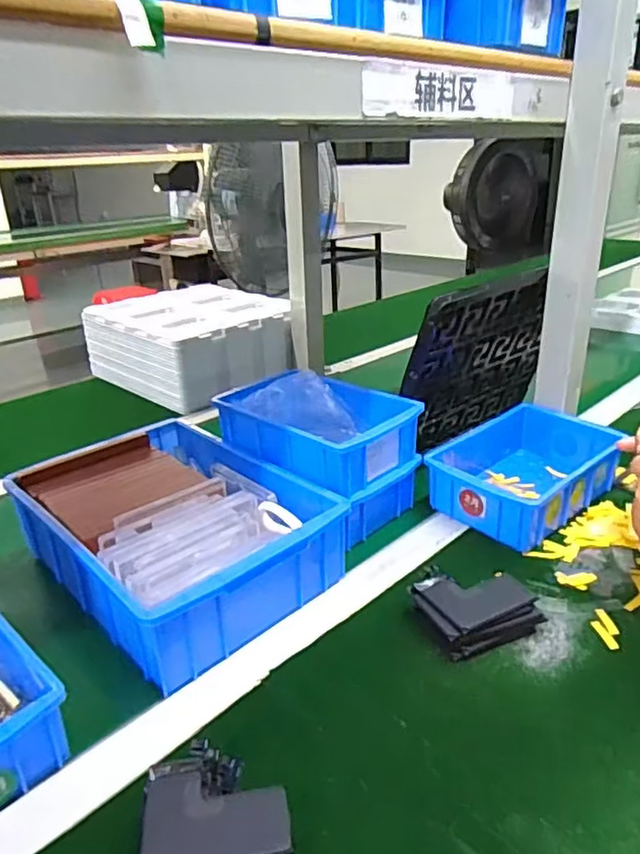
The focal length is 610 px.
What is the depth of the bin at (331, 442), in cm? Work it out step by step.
Edge pixels: (214, 401), (416, 456)
Physical size: about 22.2 cm
Apparent size = sqrt((416 - 214)^2 + (456 - 401)^2) = 209 px
Depth = focal length * physical size / apparent size = 610 * 22.2 / 209 = 64.8 cm
